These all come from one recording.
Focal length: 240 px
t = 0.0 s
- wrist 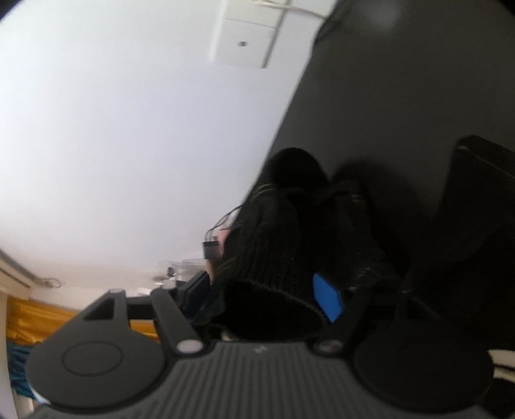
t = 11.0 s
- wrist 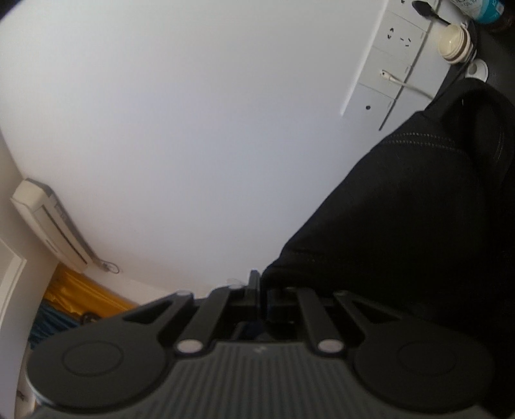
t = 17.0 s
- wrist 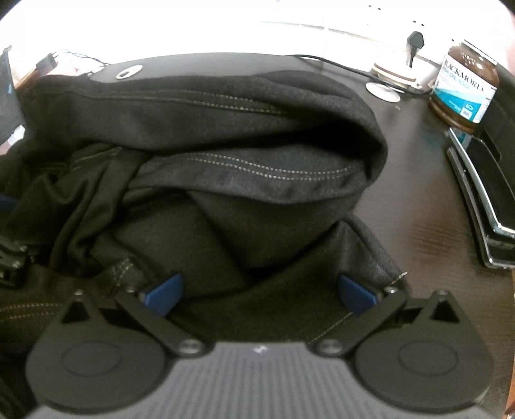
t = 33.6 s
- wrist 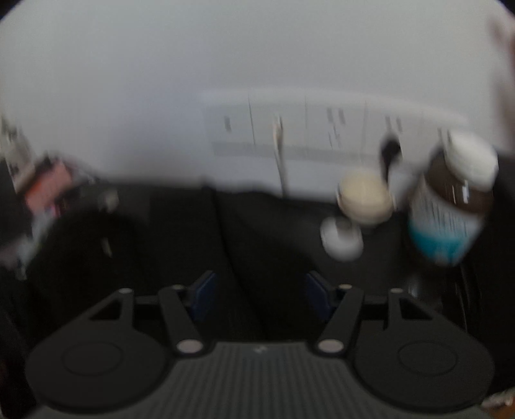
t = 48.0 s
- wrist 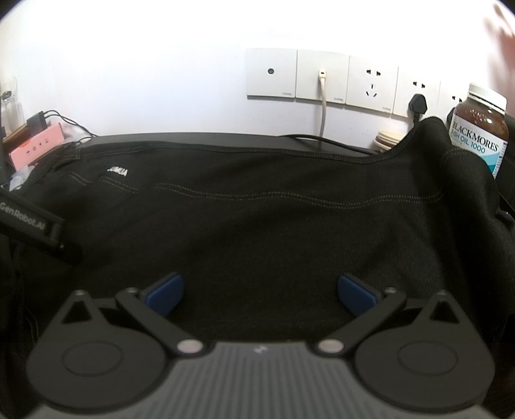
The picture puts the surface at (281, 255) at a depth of 0.17 m.
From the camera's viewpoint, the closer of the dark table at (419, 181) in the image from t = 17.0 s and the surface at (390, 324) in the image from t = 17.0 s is the surface at (390, 324) in the image from t = 17.0 s.
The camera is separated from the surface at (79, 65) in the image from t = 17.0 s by 0.37 m.
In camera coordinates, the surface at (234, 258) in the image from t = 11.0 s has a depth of 1.00 m.
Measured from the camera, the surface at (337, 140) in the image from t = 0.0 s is 0.26 m away.
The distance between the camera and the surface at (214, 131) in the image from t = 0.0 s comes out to 0.47 m.
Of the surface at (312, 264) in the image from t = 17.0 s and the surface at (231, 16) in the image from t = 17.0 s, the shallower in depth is the surface at (312, 264) in the image from t = 17.0 s.
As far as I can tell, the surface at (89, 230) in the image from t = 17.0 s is 0.13 m from the camera.
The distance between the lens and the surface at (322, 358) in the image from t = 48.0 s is 0.05 m.
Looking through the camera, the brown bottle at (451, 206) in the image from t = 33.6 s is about 0.19 m away.
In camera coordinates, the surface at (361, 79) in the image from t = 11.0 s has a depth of 0.36 m.
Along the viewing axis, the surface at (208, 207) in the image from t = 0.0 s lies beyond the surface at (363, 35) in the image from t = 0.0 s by 0.54 m.
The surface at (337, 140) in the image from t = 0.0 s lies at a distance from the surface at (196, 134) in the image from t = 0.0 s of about 0.33 m.
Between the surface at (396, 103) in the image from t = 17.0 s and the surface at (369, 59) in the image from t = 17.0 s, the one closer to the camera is the surface at (396, 103) in the image from t = 17.0 s.
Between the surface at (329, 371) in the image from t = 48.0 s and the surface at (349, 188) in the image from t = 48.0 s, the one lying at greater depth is the surface at (349, 188) in the image from t = 48.0 s.
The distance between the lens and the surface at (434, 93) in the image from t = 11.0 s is 0.31 m.
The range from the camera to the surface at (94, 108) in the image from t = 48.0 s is 0.45 m.
